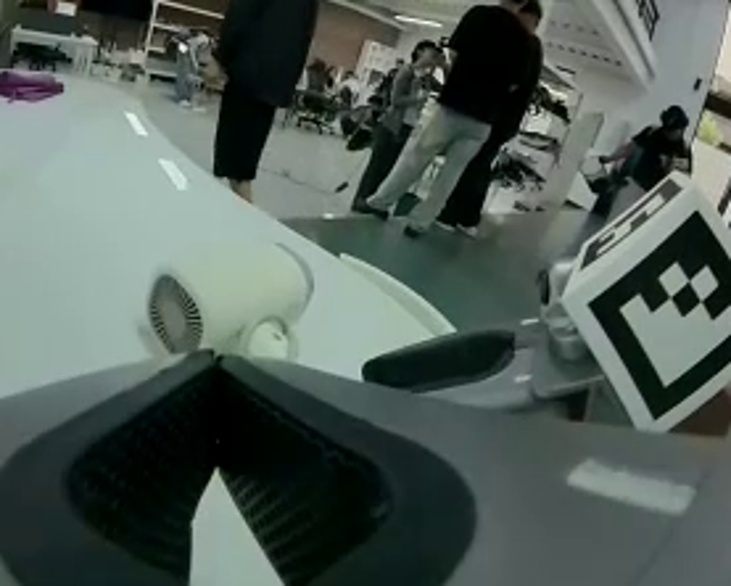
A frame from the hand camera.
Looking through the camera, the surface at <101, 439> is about 65 millimeters away.
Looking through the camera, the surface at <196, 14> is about 4113 millimeters away.
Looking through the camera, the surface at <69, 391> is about 76 millimeters away.
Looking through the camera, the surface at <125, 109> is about 661 millimeters away.
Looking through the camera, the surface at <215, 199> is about 497 millimeters away.
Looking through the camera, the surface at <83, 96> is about 622 millimeters away.
